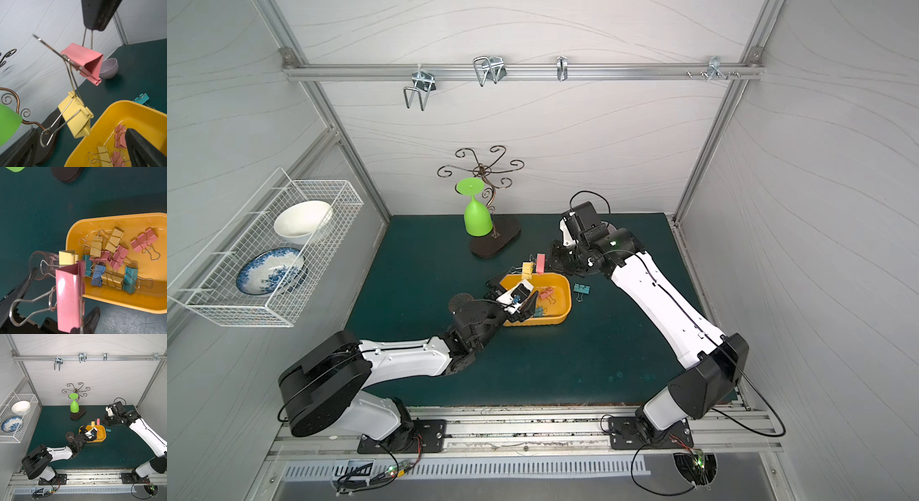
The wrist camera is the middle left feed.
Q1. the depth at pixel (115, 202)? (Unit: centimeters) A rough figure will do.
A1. 37 centimeters

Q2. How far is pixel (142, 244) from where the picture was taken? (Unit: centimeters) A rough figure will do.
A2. 32 centimeters

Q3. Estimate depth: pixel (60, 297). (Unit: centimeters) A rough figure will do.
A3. 11 centimeters

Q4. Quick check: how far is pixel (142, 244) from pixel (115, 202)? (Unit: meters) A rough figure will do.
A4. 0.12 meters

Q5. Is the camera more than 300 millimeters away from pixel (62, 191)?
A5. yes

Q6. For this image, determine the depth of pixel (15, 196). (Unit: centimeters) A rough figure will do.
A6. 58 centimeters

